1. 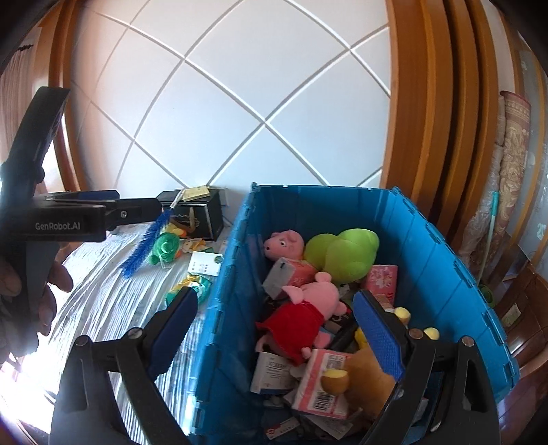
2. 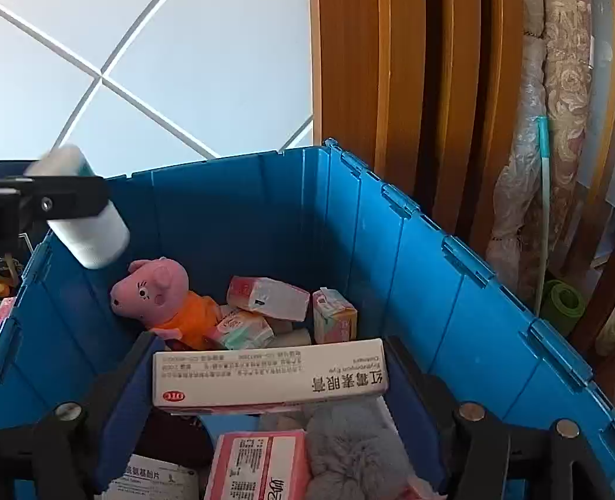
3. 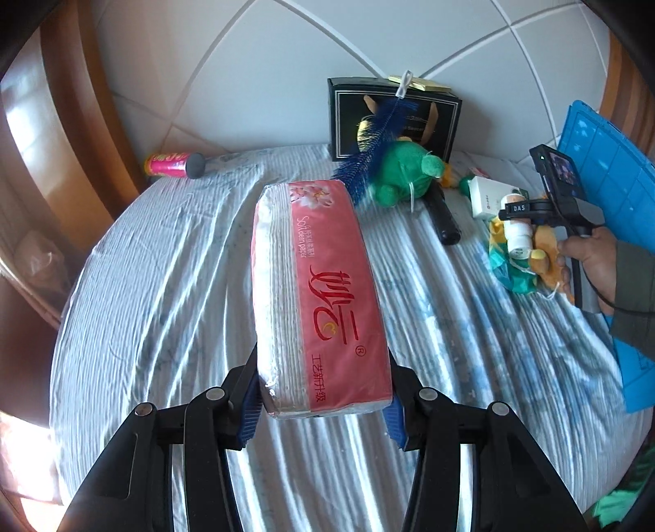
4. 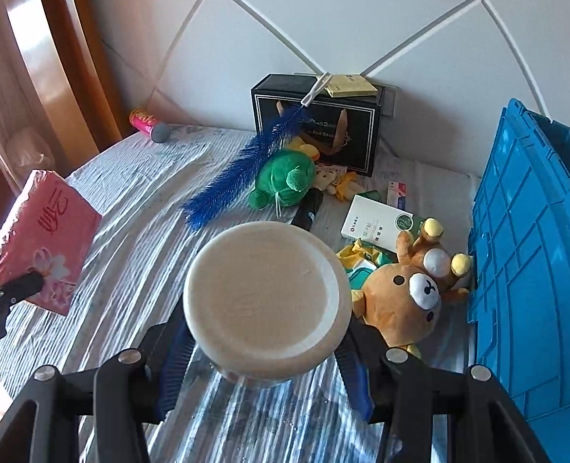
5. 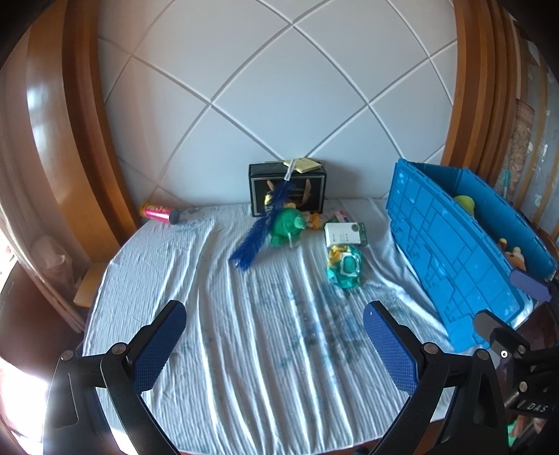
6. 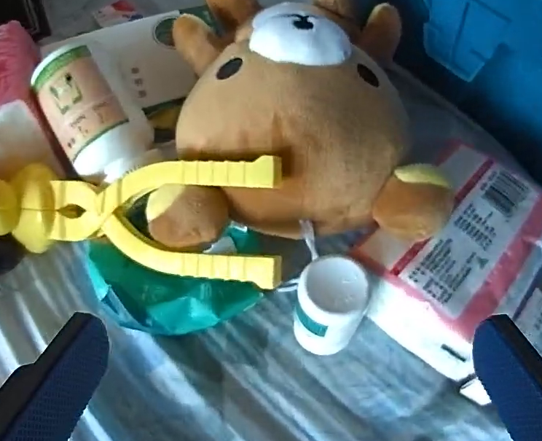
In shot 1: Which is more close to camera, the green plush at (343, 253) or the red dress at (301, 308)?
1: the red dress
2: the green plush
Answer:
1
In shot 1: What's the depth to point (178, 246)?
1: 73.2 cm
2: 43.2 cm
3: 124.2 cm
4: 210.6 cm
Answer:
1
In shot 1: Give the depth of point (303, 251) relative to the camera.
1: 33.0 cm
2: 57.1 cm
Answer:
2
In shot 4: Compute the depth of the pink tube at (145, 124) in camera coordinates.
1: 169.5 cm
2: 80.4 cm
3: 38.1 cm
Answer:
2
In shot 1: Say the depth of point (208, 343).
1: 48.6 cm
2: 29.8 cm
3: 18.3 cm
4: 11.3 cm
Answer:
3
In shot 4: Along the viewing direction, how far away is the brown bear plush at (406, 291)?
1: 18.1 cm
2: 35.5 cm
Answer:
2
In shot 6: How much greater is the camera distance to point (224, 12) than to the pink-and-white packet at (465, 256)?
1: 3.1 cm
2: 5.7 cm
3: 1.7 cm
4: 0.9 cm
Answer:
2
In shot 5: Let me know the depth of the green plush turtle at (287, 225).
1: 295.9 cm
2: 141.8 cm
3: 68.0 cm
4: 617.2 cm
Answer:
3
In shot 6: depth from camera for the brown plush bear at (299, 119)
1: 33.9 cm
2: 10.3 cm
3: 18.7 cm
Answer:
3
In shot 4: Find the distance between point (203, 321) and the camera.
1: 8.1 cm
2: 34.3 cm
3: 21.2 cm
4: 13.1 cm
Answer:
1
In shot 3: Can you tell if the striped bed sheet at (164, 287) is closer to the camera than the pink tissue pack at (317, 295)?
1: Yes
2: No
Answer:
2
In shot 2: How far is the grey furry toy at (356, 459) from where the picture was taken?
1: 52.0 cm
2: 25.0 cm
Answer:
2
